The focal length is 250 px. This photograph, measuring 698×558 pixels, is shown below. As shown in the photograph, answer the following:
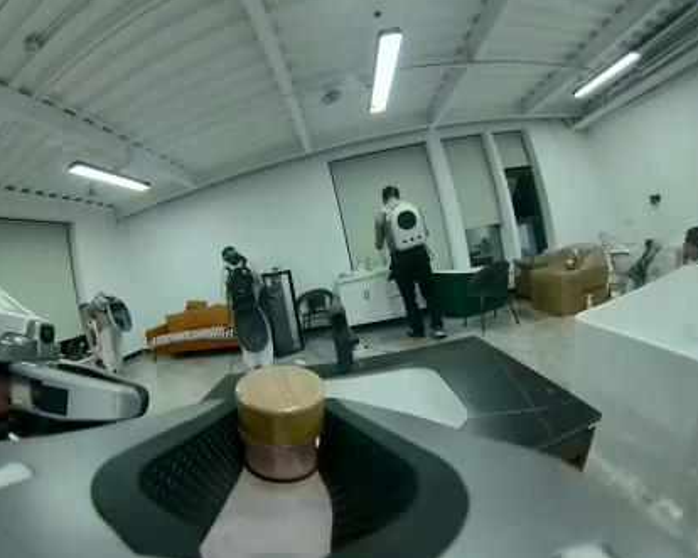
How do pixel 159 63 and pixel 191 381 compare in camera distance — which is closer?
pixel 159 63

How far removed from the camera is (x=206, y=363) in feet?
9.84

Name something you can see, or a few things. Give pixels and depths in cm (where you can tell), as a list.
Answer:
- counter (373, 299): 333.0 cm
- small pale bottle (267, 528)

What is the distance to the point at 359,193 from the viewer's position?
383.1 centimetres

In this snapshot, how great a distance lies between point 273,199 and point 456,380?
145.72 inches

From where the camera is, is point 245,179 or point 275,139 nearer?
point 275,139

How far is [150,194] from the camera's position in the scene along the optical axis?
3393mm

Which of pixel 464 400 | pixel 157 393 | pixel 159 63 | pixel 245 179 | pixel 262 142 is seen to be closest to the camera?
pixel 464 400

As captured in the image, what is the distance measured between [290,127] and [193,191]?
200.4 cm

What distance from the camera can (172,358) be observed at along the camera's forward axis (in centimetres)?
331.9

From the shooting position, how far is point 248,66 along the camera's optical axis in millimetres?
1703

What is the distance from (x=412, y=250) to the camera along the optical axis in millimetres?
2780

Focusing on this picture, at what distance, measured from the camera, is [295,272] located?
377.1 cm

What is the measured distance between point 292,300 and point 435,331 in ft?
5.62

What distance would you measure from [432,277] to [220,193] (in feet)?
10.99

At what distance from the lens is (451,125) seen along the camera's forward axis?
370.3 centimetres

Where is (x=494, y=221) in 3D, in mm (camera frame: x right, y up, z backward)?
(2359, 894, -3955)

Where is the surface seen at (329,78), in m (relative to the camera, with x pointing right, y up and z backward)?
(-0.106, 2.035, -2.215)
